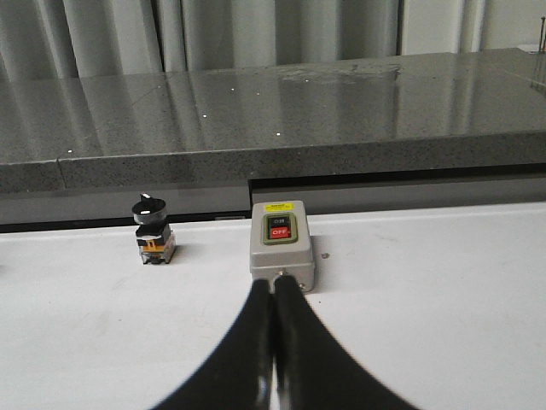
which is deeper the spot at pixel 264,263 or the spot at pixel 89,166
The spot at pixel 89,166.

which is deeper the spot at pixel 264,241 or the spot at pixel 443,157
The spot at pixel 443,157.

which is deeper the spot at pixel 136,383 or the spot at pixel 177,18
The spot at pixel 177,18.

